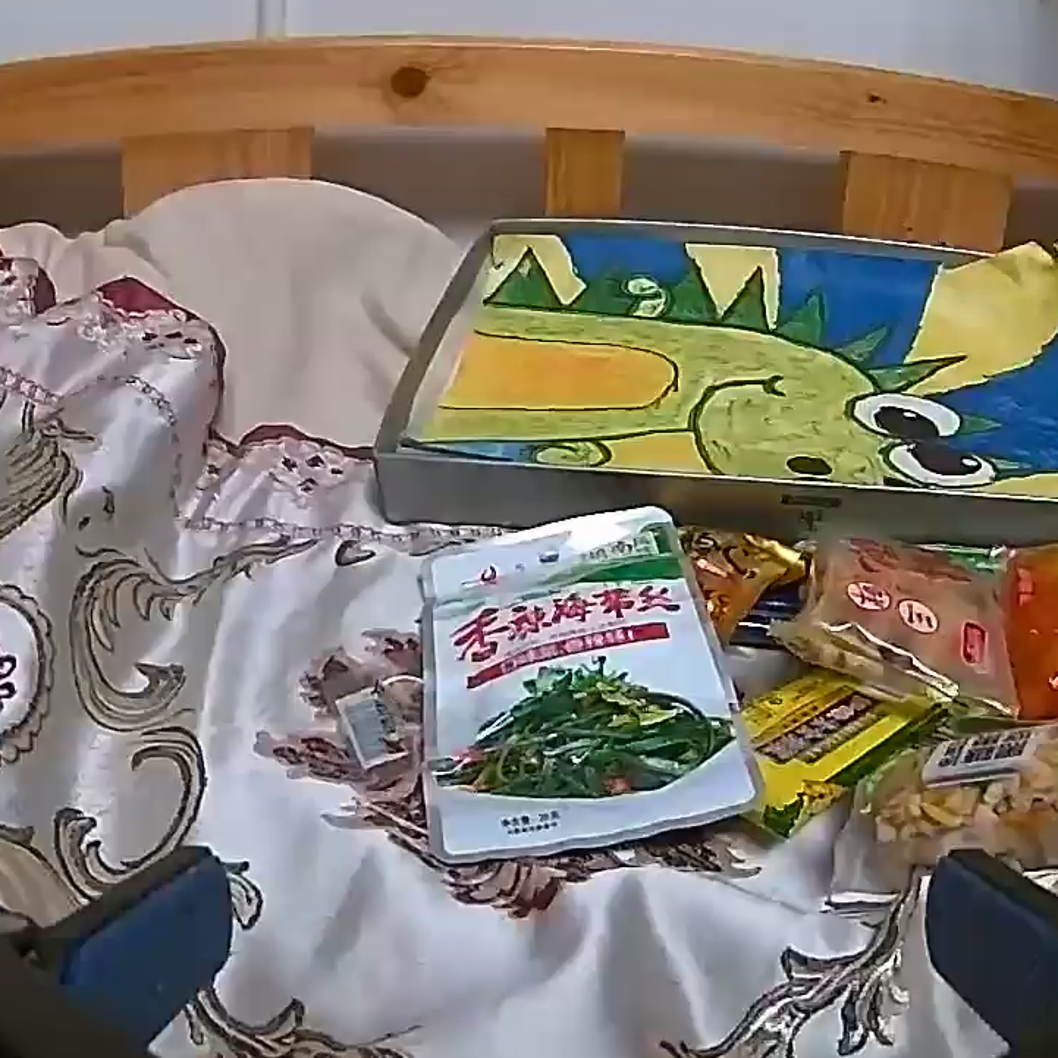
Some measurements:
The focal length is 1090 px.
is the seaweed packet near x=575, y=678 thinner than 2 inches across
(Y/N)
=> N
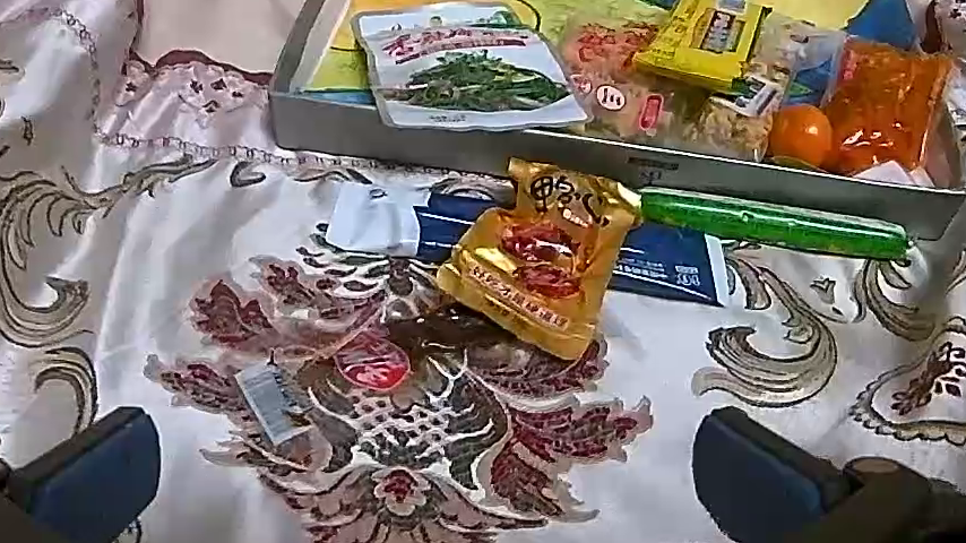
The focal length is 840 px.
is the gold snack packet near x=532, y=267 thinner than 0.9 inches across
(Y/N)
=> N
